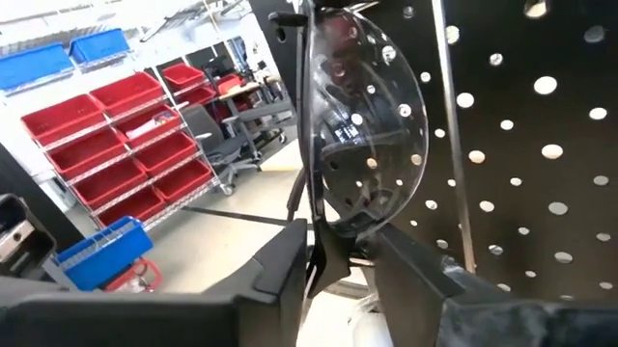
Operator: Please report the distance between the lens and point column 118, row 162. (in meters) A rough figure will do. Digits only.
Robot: 2.9
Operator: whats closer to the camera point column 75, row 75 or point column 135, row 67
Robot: point column 75, row 75
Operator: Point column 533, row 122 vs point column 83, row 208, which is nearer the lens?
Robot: point column 533, row 122
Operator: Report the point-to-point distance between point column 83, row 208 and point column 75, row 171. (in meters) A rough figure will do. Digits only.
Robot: 0.4
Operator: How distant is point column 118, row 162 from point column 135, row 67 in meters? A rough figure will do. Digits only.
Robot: 1.1
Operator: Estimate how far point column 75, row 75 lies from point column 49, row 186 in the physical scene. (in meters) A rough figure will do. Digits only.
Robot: 1.1
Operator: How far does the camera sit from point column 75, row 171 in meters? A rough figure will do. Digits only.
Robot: 2.7
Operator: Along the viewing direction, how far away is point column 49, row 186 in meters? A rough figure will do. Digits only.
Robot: 3.0
